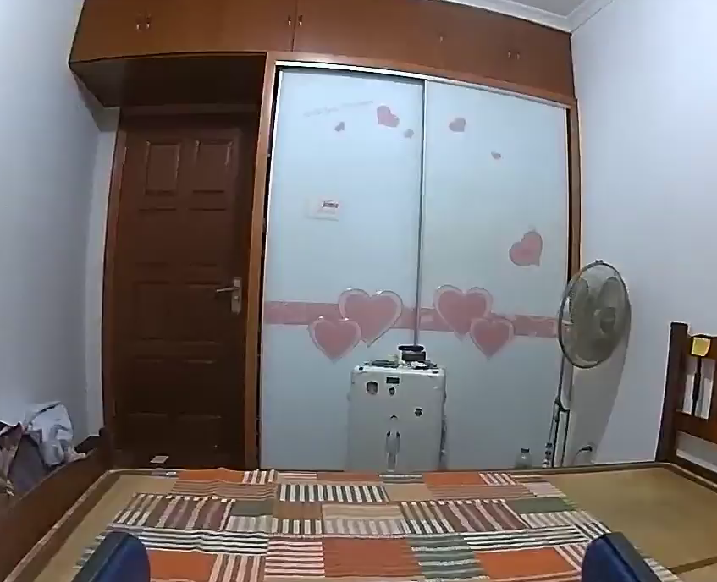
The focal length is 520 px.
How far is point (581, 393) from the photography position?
2152mm

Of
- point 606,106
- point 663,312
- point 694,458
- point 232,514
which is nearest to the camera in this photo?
point 232,514

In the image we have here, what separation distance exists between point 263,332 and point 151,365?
909 mm

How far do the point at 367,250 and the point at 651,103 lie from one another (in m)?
1.431

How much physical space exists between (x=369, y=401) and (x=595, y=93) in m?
1.882

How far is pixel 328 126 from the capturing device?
2351mm

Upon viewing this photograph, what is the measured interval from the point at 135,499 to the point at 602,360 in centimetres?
177.7

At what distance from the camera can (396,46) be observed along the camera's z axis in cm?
236.6

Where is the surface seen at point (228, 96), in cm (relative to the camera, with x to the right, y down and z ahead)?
(-72.9, -113.4, 276.8)

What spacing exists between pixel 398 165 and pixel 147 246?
145.5cm

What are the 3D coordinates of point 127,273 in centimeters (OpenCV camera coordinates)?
(-130.5, -13.9, 276.2)

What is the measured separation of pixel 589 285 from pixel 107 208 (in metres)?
2.526

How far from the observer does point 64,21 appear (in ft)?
6.522

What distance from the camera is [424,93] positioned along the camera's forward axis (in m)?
2.410

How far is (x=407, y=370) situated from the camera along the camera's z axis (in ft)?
6.377

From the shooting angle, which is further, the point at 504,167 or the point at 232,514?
the point at 504,167

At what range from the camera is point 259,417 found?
2231mm

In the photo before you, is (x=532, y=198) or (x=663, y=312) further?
(x=532, y=198)

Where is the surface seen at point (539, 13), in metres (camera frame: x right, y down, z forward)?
(0.962, -1.575, 2.464)

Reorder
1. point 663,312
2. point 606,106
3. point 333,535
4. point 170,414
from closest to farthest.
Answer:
1. point 333,535
2. point 663,312
3. point 606,106
4. point 170,414

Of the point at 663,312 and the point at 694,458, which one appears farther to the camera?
the point at 663,312

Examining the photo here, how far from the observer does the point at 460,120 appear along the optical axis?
2.422 metres

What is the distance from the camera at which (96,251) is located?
2732mm
